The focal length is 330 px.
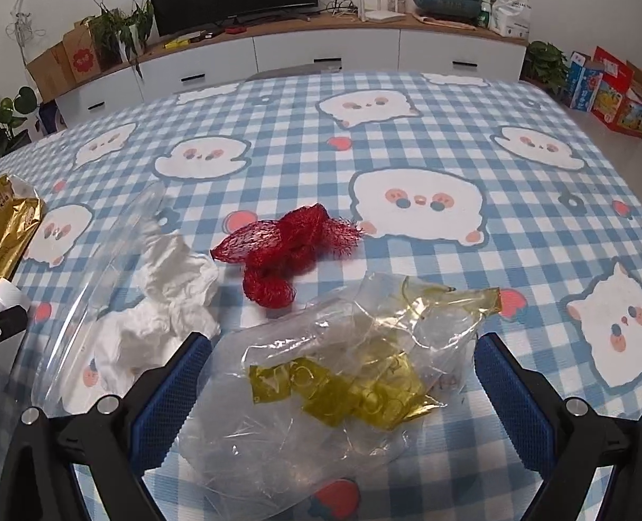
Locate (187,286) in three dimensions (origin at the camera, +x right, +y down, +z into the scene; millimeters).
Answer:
(-73, 15, 167)

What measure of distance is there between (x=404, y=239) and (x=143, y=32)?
1.53 metres

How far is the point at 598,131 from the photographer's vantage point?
3.720 ft

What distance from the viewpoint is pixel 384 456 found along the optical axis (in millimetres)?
131

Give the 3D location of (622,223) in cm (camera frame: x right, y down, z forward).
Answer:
(26.9, -3.1, 19.7)

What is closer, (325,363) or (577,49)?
(325,363)

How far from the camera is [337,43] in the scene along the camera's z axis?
3.457 feet

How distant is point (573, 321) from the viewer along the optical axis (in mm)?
157

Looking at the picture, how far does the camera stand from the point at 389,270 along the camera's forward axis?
194 mm

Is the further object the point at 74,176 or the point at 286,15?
the point at 286,15

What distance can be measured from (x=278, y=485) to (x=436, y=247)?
0.17 m

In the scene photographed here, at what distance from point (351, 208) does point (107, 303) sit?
19.0 cm

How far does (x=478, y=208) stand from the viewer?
0.22 metres

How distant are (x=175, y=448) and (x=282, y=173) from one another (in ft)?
0.69

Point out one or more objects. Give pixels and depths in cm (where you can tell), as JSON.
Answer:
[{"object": "counter", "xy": [445, 135], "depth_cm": 27.8}, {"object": "clear plastic bag", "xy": [338, 377]}]

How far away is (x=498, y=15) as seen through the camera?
90.0 cm

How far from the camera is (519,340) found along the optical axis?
0.16m

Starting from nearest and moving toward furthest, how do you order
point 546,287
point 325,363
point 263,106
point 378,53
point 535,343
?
point 325,363
point 535,343
point 546,287
point 263,106
point 378,53
